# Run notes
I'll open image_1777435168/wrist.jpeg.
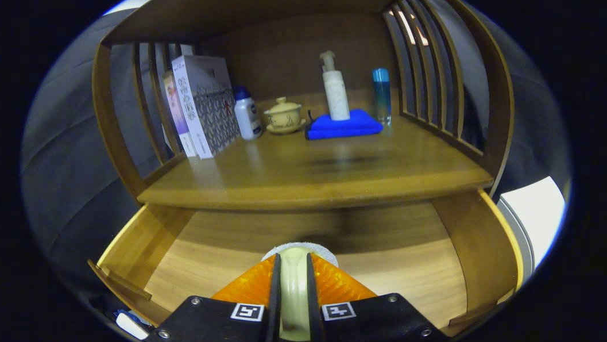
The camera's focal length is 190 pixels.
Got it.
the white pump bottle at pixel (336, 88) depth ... 35.4 cm.
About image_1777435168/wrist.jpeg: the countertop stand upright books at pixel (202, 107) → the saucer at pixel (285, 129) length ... 17.6 cm.
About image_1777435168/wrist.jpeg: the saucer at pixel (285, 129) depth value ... 37.9 cm.
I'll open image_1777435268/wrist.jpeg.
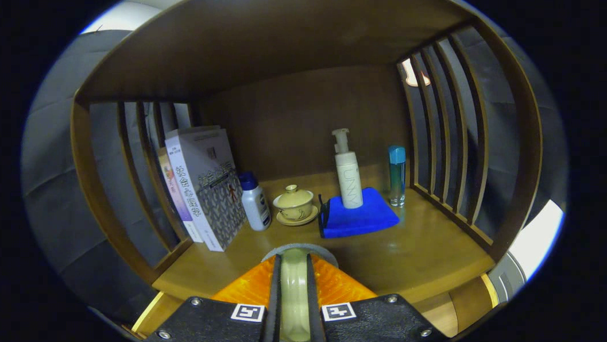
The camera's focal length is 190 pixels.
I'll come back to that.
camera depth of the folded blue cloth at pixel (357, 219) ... 31.9 cm.
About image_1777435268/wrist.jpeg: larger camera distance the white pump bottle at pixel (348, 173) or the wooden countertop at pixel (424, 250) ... The white pump bottle.
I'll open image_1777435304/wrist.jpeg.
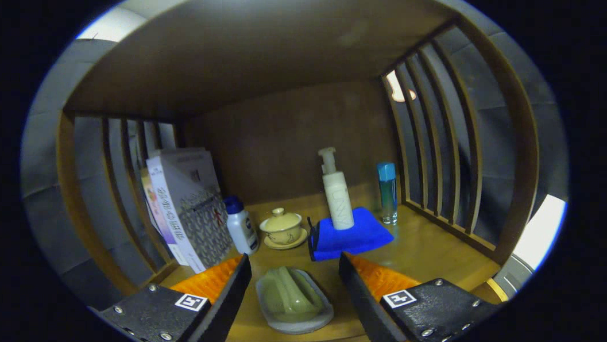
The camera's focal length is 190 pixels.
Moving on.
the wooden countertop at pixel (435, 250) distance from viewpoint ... 21.5 cm.
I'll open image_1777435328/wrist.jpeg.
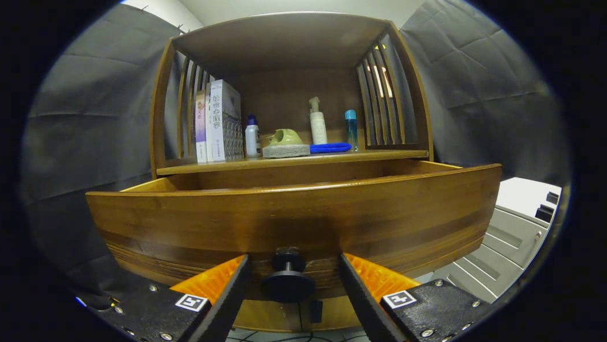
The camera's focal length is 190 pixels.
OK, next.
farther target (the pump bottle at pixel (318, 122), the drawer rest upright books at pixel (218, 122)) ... The pump bottle.
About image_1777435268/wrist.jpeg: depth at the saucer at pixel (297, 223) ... 35.3 cm.
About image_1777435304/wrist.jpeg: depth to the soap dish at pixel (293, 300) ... 14.2 cm.
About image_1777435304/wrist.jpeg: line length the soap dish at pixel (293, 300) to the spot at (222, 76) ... 36.6 cm.
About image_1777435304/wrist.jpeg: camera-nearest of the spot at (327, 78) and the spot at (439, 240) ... The spot at (439, 240).
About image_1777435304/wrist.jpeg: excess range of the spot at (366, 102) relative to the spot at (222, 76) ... 15.0 cm.
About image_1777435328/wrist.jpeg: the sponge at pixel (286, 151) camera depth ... 31.5 cm.
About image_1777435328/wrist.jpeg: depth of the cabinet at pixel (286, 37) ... 38.7 cm.
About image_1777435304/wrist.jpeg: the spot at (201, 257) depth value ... 24.9 cm.
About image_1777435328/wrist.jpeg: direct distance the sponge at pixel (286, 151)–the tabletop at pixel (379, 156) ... 15.6 cm.
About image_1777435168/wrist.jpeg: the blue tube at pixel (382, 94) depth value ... 34.3 cm.
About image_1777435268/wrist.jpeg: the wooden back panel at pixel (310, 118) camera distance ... 41.7 cm.
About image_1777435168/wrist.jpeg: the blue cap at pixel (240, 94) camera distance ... 34.4 cm.
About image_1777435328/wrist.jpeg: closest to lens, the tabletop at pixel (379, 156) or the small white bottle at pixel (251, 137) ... The tabletop.
